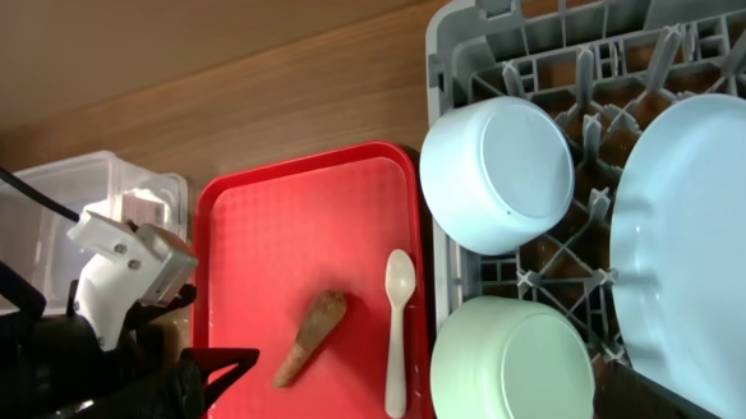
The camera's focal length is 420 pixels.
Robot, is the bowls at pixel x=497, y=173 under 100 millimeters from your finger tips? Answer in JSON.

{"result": false}

